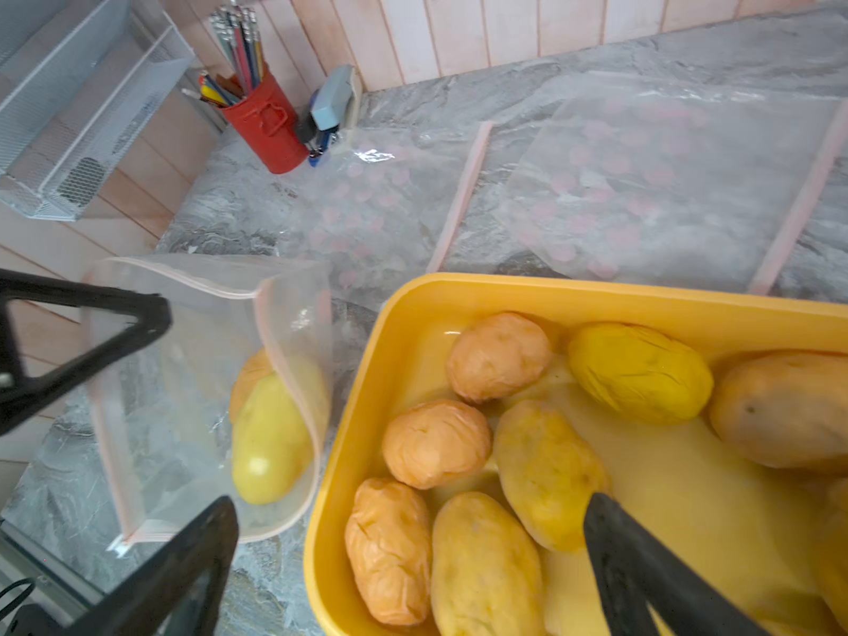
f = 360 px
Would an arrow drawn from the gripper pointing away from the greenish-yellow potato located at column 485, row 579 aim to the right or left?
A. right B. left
B
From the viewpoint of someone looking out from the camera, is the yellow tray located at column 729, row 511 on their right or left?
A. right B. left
A
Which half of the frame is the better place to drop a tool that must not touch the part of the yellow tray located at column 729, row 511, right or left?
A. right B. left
B
